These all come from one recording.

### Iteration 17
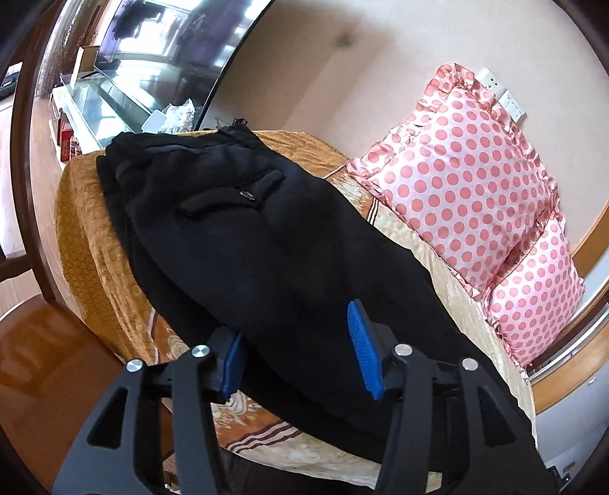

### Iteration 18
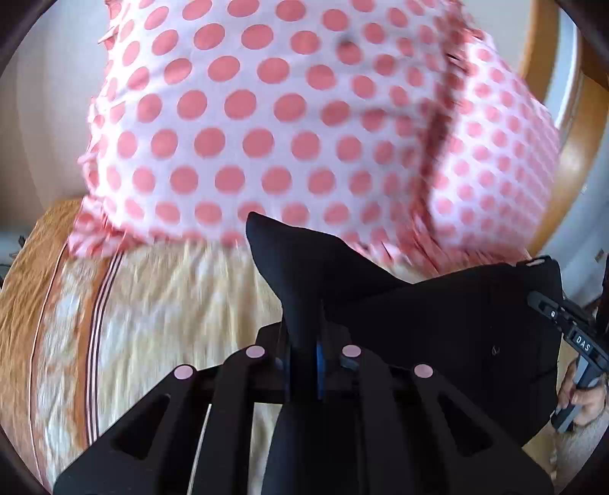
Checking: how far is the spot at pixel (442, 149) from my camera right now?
30.6 cm
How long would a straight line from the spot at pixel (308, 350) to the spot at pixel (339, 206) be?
18.1 cm
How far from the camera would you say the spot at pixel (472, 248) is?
33.2 cm
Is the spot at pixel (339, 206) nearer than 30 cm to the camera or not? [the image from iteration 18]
yes
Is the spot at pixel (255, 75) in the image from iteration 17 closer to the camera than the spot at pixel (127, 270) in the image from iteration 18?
no
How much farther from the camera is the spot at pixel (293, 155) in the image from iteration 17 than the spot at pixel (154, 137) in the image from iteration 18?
21.4 cm
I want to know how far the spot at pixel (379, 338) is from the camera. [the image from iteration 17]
8.4 cm
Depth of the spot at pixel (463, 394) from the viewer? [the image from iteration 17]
5.0 cm
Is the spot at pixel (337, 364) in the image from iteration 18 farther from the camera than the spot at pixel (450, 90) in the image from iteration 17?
no
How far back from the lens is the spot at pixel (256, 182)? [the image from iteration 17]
17.9 cm
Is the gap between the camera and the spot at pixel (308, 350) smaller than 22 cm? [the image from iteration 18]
yes
